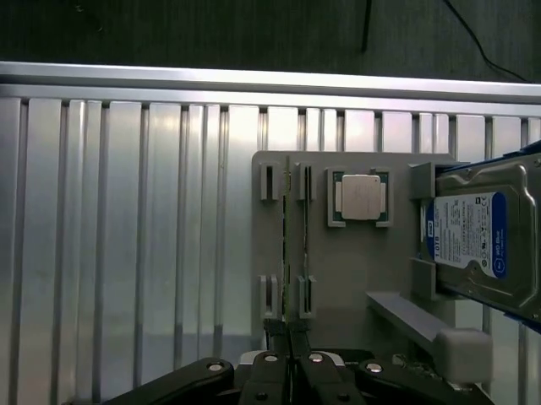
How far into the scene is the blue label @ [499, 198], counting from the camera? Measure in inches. Roughly 8.8 inches.
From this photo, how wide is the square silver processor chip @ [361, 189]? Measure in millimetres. Roughly 39 millimetres.
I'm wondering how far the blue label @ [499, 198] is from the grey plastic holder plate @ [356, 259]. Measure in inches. Roughly 5.5 inches.
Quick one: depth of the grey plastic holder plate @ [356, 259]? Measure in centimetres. Roughly 33.0 centimetres.
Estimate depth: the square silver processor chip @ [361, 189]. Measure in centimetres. Roughly 31.8 centimetres.
